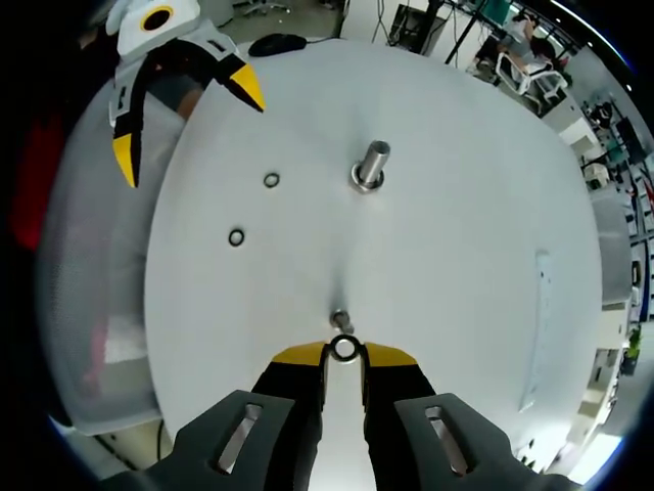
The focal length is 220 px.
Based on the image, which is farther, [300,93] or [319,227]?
[300,93]

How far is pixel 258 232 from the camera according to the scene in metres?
0.212

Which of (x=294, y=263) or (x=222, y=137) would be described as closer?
(x=294, y=263)

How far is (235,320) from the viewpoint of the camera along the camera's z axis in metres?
0.194

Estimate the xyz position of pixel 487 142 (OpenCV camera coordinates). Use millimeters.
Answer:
(269, -185, 274)

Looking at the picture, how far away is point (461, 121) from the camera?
0.276 m

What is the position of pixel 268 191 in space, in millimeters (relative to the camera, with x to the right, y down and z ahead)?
(-71, -61, 221)

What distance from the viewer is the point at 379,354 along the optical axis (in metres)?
0.093

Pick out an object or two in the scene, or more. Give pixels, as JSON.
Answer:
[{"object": "small washer", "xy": [345, 348]}]

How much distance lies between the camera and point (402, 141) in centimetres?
25.0

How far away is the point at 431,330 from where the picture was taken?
20.9 centimetres

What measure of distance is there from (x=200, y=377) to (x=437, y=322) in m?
0.273

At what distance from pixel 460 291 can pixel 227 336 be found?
262 millimetres

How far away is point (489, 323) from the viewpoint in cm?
21.7

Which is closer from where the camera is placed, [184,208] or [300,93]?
[184,208]

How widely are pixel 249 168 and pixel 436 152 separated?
242 millimetres

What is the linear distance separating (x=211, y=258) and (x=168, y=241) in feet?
0.222

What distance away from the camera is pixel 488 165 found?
10.36 inches
